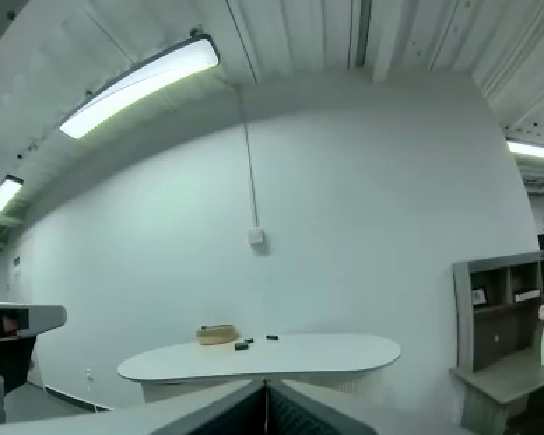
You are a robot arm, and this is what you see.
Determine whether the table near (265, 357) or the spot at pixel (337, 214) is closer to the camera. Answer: The table near (265, 357)
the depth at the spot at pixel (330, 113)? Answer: ~1.47 metres
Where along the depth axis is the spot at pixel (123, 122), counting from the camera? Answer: ~1.75 metres
